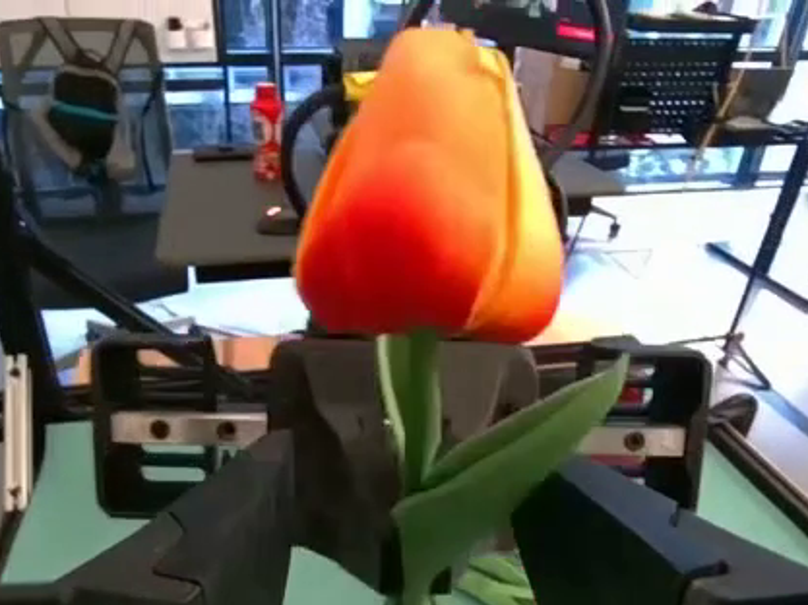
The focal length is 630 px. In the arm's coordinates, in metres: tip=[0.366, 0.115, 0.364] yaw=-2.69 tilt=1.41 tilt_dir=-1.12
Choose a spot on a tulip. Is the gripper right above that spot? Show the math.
Tulip: pixel (431, 185)
Where the gripper would land: (416, 455)
Gap right in the picture ≈ 0.000 m
Gap up in the picture ≈ 0.001 m
Picture right, in the arm's axes = (cos(yaw), sin(yaw)) = (cos(-2.69), sin(-2.69)) = (-0.900, -0.436)
Picture up, in the arm's axes = (-sin(yaw), cos(yaw)) = (0.436, -0.900)
Move = gap right × picture right + gap up × picture up = 0.000 × (-0.900, -0.436) + 0.001 × (0.436, -0.900) = (0.000, -0.001) m
Target = tip + move = (0.366, 0.115) + (0.000, -0.001) = (0.366, 0.114) m
Distance to move = √(0.000² + (-0.001)²) = 0.001 m
Lined up (within 0.02 m)? 0.001 < 0.02, so yes
